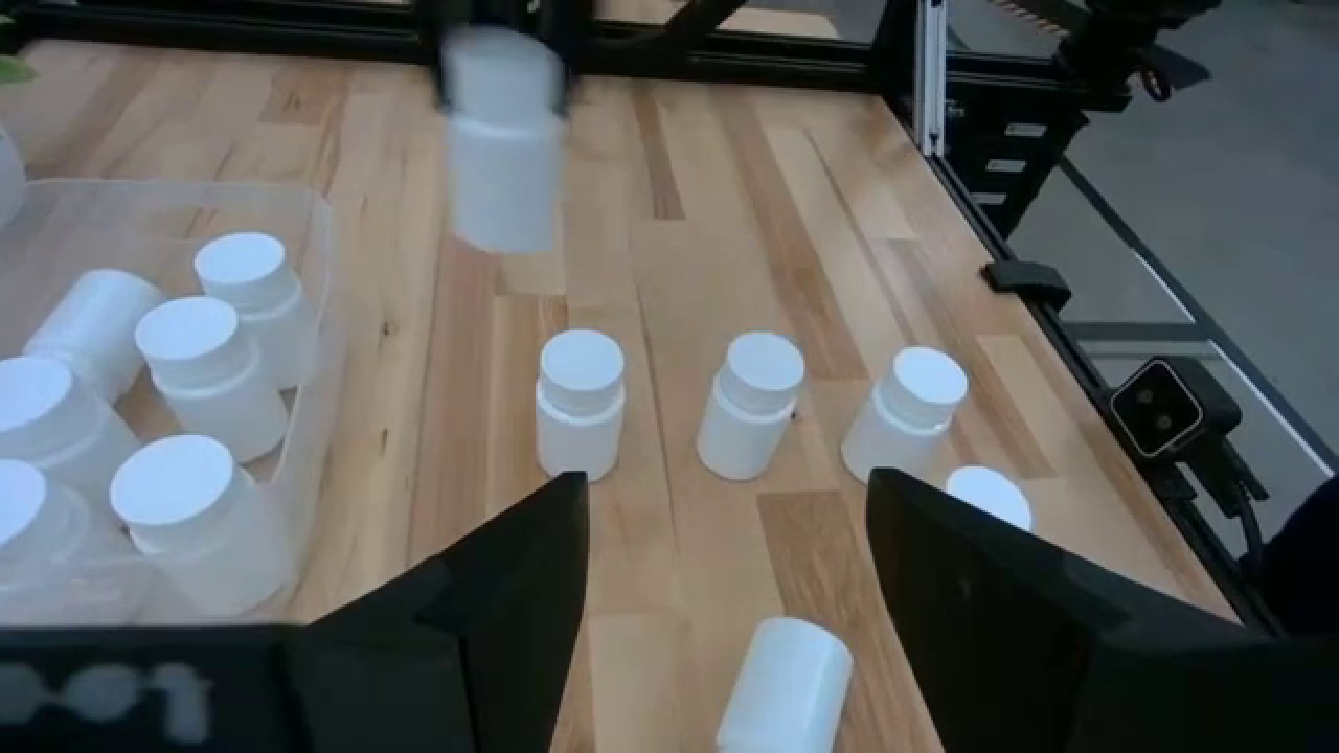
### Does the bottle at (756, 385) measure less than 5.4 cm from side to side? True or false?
True.

